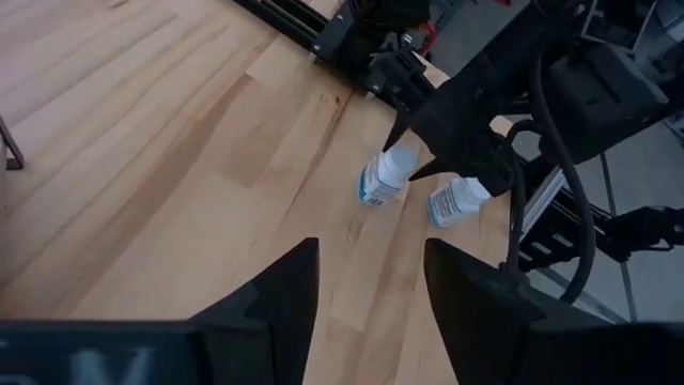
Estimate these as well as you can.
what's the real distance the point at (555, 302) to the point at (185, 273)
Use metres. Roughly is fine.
Around 0.32 m
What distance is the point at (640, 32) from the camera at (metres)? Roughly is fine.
Around 0.25 m
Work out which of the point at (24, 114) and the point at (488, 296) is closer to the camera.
The point at (488, 296)
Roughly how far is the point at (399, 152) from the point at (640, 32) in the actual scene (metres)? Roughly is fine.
Around 0.23 m
